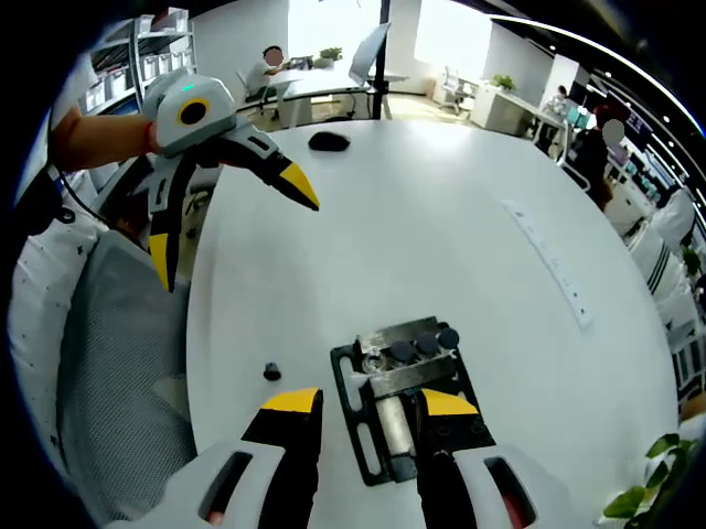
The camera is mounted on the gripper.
Depth to the spot at (357, 147), please. I need it in centimetres. -> 48.4
Which of these two is further from the camera: the spot at (535, 164), the spot at (196, 181)? -> spot at (196, 181)
what depth is the spot at (332, 417) at
I need it in centimetres. -> 20.4
Between the spot at (427, 114) and the spot at (473, 151), which is further from where the shot was taken? -> spot at (427, 114)
If I'm looking through this camera, how far away is the spot at (377, 147)? I need it in centimetres. -> 48.9
Could you tell me how far apart the spot at (196, 181) and the spot at (357, 147) really are? I need it in centimetres. -> 107.7
